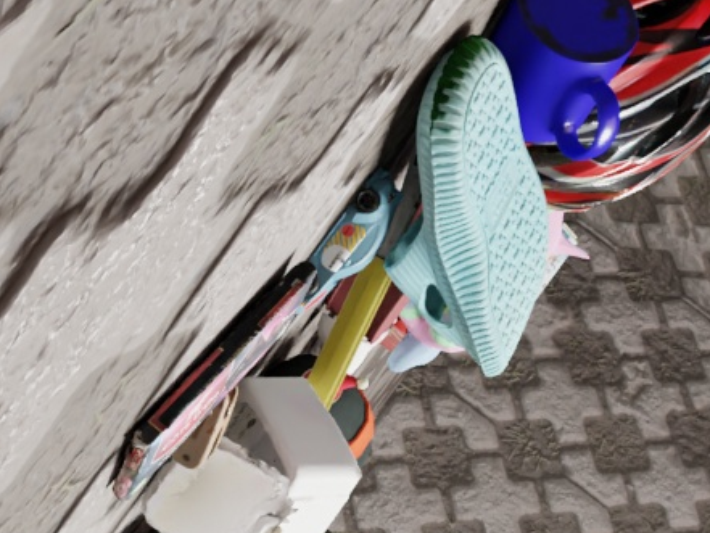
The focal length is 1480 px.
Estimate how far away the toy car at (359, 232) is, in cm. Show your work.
Edges: (395, 184), (305, 309)
Actual size ~ 9.5 cm
Apparent size = sqrt((395 - 305)**2 + (309 - 184)**2) = 154 px
Depth = focal length * actual size / apparent size = 1480 * 9.5 / 154 = 91.3 cm
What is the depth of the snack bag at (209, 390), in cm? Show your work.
Edges: (312, 266), (111, 486)
Actual size ~ 16.4 cm
Apparent size = sqrt((312 - 111)**2 + (486 - 266)**2) = 298 px
Depth = focal length * actual size / apparent size = 1480 * 16.4 / 298 = 81.4 cm
